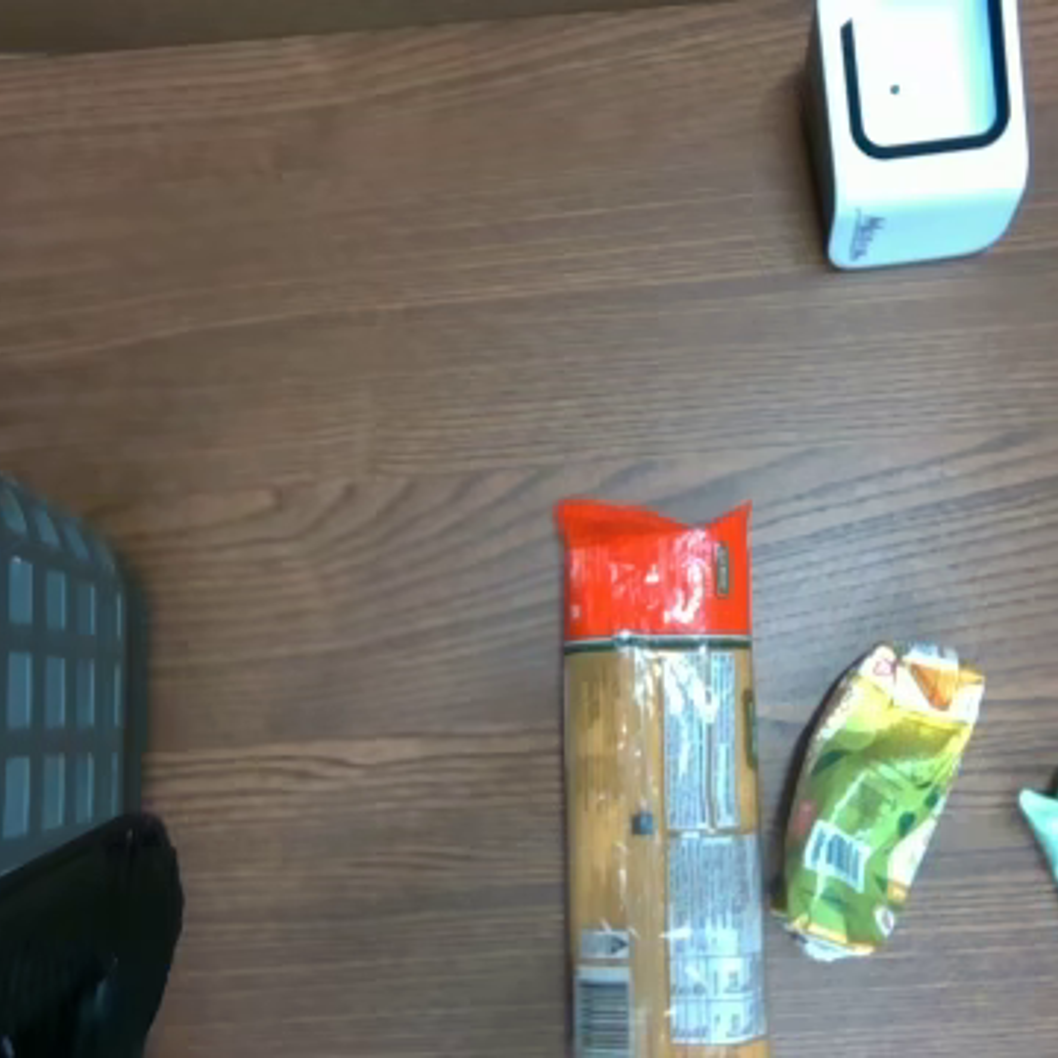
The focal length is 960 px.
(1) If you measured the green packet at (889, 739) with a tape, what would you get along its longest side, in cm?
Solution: around 13.3 cm
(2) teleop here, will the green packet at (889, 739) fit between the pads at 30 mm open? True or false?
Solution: False.
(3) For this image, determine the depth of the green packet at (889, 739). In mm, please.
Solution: I'd estimate 403 mm.
